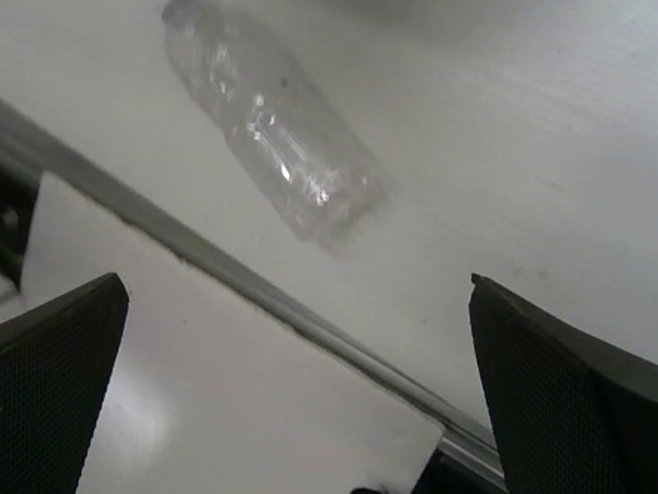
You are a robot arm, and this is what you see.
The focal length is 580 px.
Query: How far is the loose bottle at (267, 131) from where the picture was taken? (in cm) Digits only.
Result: 36.0
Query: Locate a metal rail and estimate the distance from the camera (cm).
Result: (215, 257), 45.5 cm
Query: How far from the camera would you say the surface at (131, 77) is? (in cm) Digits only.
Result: 46.3
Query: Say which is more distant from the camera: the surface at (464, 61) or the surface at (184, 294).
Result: surface at (184, 294)
